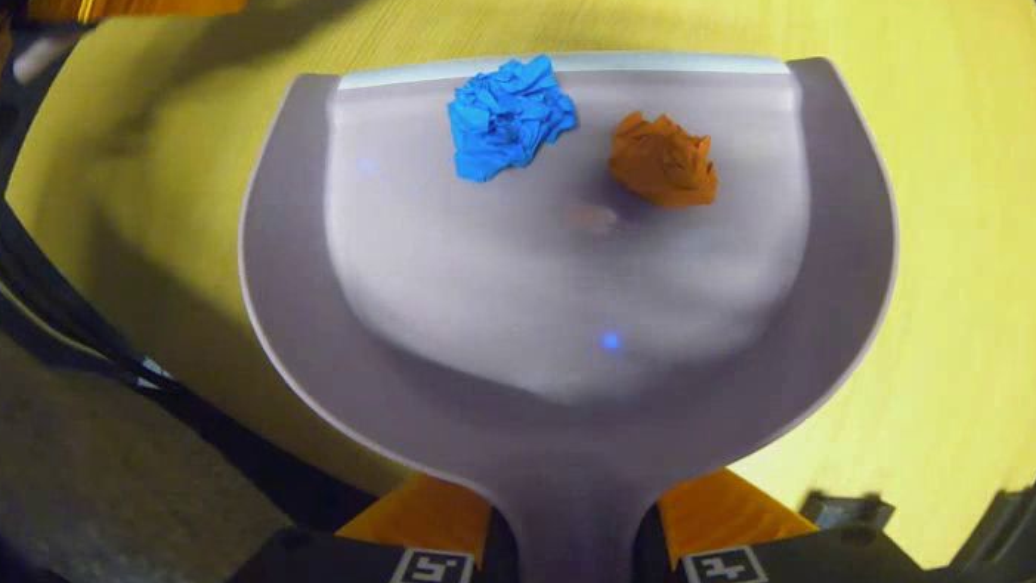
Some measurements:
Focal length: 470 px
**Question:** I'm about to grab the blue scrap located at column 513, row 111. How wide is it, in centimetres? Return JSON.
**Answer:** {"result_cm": 5}

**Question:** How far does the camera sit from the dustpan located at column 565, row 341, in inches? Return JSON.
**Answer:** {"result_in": 6}

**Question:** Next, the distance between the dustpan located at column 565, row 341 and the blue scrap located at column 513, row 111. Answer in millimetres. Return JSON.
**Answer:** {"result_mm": 96}

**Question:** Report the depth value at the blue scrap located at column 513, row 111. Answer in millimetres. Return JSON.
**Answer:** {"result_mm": 170}

